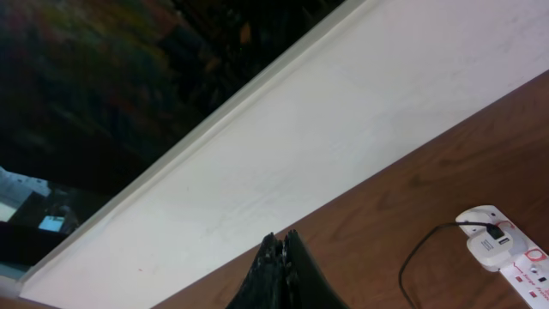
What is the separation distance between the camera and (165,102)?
1.106 meters

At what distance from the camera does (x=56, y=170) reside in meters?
1.034

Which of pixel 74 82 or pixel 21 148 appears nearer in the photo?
pixel 74 82

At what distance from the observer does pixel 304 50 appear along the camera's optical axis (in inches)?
19.90

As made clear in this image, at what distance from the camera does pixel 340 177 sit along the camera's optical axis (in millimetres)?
689

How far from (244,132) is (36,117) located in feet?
3.309

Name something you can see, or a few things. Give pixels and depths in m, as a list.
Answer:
- socket (519,268): 0.404 m

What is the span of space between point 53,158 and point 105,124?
242mm

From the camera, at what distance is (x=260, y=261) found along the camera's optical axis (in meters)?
0.074

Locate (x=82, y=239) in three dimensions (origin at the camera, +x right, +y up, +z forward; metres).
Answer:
(-0.502, -0.228, 0.732)

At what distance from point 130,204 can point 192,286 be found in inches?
14.63

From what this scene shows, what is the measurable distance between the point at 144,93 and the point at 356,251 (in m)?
0.941

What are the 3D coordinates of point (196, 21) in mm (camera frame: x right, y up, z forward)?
(-266, 463, 970)

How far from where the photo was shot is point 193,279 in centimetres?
87.6

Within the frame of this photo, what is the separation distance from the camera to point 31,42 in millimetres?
958

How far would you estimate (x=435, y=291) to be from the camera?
1.547 ft

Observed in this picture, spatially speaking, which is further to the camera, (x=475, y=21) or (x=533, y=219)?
(x=475, y=21)

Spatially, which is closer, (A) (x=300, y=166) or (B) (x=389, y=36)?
(B) (x=389, y=36)
